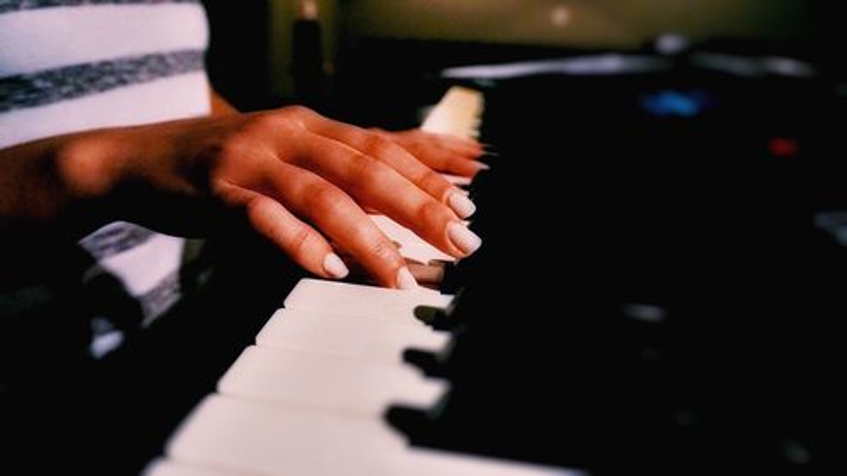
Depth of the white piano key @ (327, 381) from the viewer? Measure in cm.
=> Roughly 52.7 cm
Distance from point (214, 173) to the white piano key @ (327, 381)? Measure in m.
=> Roughly 0.199 m
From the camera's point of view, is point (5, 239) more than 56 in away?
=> No
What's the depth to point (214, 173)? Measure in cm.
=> Roughly 64.9 cm
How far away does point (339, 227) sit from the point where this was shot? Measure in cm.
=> Roughly 62.2 cm
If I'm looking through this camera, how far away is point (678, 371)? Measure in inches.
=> Roughly 20.4 in
